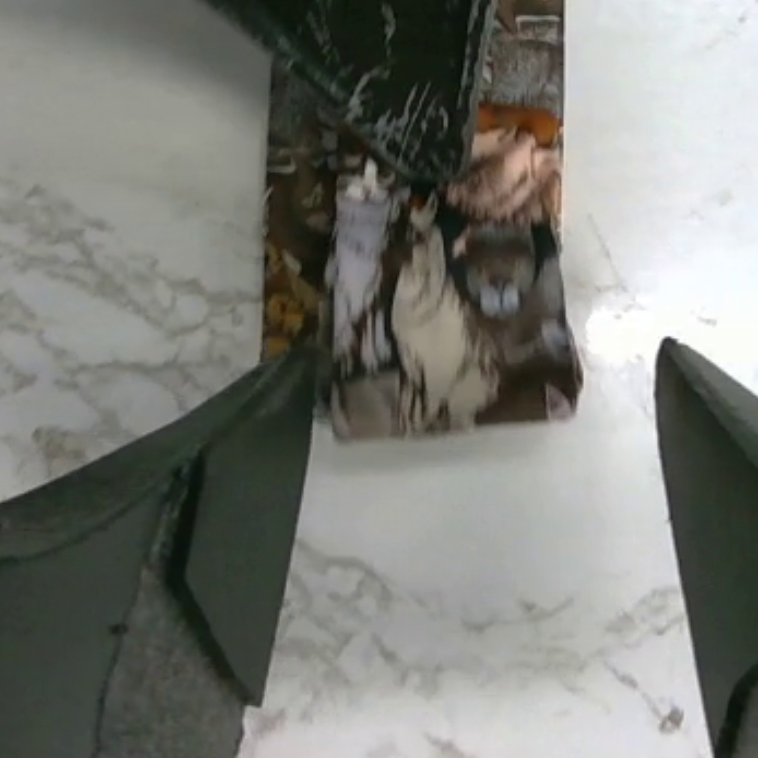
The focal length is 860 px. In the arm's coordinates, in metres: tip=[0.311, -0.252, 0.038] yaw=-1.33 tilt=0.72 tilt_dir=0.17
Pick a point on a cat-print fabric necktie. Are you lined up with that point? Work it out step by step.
Cat-print fabric necktie: pixel (427, 285)
Going straight down, the gripper lands at: (480, 362)
Error right in the image ≈ -0.009 m
Error up in the image ≈ 0.014 m
Image right, in the arm's axes = (cos(yaw), sin(yaw)) = (cos(-1.33), sin(-1.33)) = (0.238, -0.971)
Image up, in the arm's axes = (-sin(yaw), cos(yaw)) = (0.971, 0.238)
Move = error right × image right + error up × image up = -0.009 × (0.238, -0.971) + 0.014 × (0.971, 0.238) = (0.011, 0.012) m
Target = tip + move = (0.311, -0.252) + (0.011, 0.012) = (0.322, -0.240) m
Length of the move = √(0.011² + 0.012²) = 0.016 m
Lined up (within 0.02 m)? 0.016 < 0.02, so yes
